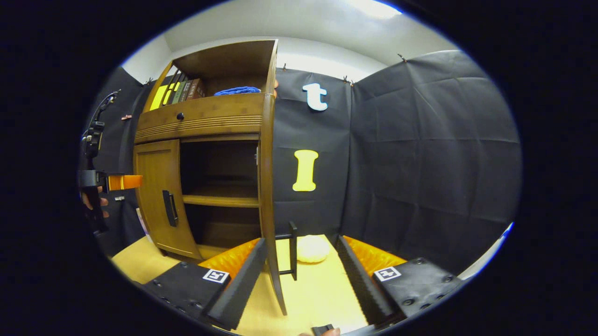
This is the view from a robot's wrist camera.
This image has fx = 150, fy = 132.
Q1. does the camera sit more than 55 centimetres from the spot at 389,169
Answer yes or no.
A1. Yes

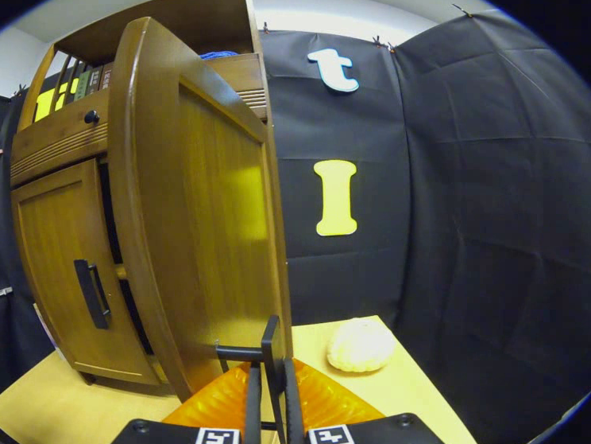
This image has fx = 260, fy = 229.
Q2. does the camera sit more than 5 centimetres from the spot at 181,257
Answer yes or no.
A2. Yes

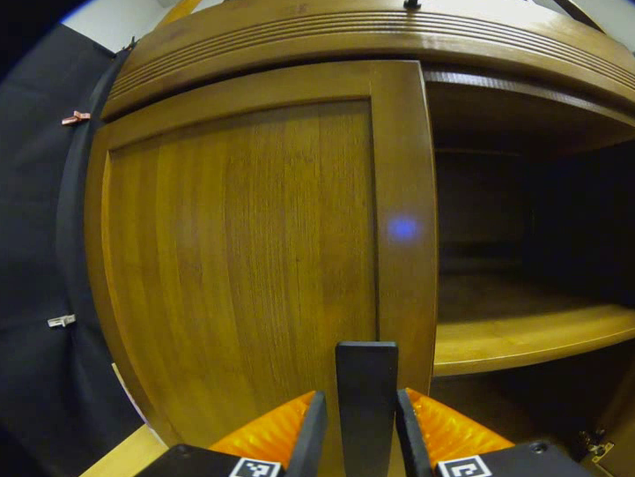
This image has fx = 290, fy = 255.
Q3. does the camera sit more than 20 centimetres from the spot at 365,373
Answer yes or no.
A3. No

